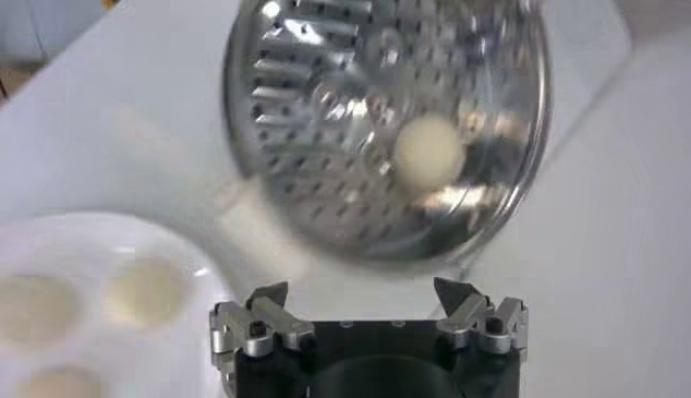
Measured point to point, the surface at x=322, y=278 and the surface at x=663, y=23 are 841 mm apart.
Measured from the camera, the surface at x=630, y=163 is 583 mm away.
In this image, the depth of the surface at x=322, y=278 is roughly 506 mm.
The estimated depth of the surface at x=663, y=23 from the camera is 718 mm.
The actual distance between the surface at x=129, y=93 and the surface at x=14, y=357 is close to 311 mm.
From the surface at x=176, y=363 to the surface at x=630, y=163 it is 744 mm.
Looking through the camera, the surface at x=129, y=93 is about 398 mm away.
